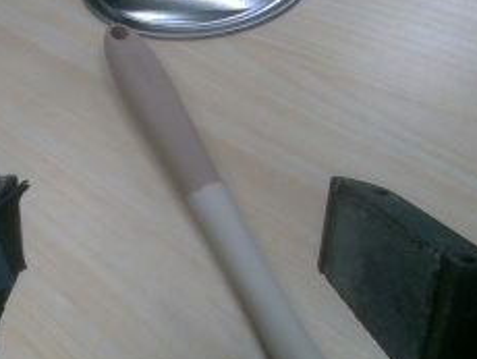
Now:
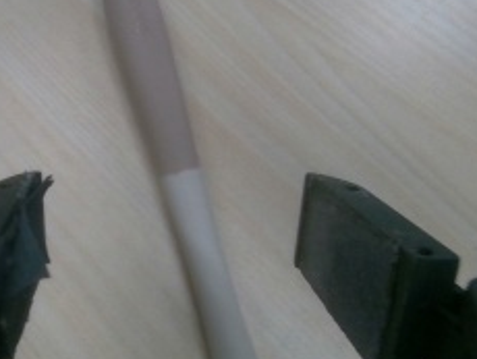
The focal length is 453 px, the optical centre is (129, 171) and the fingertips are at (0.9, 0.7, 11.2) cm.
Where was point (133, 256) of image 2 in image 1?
[174, 273]
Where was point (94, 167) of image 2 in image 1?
[124, 202]
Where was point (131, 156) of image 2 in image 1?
[156, 187]
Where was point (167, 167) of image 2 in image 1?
[190, 187]
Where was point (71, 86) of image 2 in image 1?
[93, 140]
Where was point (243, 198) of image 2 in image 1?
[272, 205]
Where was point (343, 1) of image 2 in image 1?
[322, 29]
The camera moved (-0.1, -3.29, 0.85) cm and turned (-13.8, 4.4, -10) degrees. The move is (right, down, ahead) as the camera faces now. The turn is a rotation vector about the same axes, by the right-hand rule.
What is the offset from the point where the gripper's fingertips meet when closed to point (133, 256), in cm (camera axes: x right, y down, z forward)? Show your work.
In image 1: (174, 273)
Lens distortion: small
With the camera's turn undone = (174, 273) rotated by (13.8, -4.4, 10) degrees = (130, 166)
Shift in y = 166 - 256 = -90 px
Pixels from centre = 166 - 171 = -5 px
Depth = (focal length * move down - pixels from centre * move ahead) / shift = (453 * (-3.29) - (-5) * 0.85) / (-90) = (-1490.37 - (-4.25)) / (-90) = -1486.12 / (-90) = 16.5 cm
Right of the camera = (x - centre x) * depth / focal length = (133 - 129) * 16.5 / 453 = 0.1 cm
Down from the camera = (y - centre y) * depth / focal length = (256 - 171) * 16.5 / 453 = 3.1 cm
From the fingertips = (right, down, depth) - fingertips = (0.1, 3.1, 16.5) - (0.9, 0.7, 11.2) = (-0.8, 2.4, 5.3) cm
Between the fingers? no
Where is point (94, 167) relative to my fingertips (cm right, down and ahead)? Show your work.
In image 1: (124, 202)
Lens distortion: small
With the camera's turn undone = (124, 202) rotated by (13.8, -4.4, 10) degrees = (93, 88)
Shift in y = 88 - 167 = -79 px
Pixels from centre = 88 - 171 = -83 px
Depth = (focal length * move down - pixels from centre * move ahead) / shift = (453 * (-3.29) - (-83) * 0.85) / (-79) = (-1490.37 - (-70.55)) / (-79) = -1419.82 / (-79) = 18.0 cm
Right of the camera = (x - centre x) * depth / focal length = (94 - 129) * 18.0 / 453 = -1.4 cm
Down from the camera = (y - centre y) * depth / focal length = (167 - 171) * 18.0 / 453 = -0.2 cm
From the fingertips = (right, down, depth) - fingertips = (-1.4, -0.2, 18.0) - (0.9, 0.7, 11.2) = (-2.3, -0.9, 6.8) cm
Between the fingers? no
